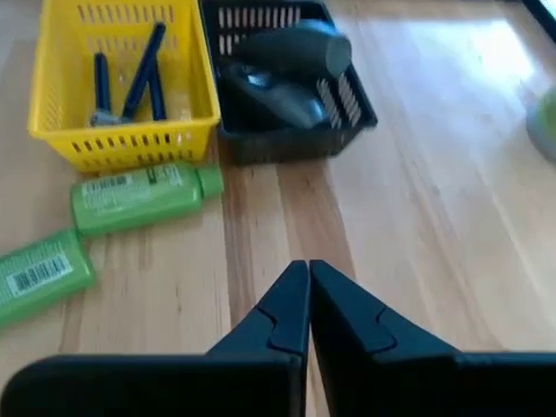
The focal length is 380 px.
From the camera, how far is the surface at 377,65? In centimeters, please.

Somewhere near 38.3 centimetres.

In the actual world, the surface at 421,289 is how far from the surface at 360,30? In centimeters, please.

That's roughly 29.4 centimetres.

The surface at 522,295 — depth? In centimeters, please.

Roughly 26.8 centimetres.

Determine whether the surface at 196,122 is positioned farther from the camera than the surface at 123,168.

No.

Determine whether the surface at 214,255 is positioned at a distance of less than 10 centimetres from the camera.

No.

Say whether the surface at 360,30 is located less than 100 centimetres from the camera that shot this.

Yes.

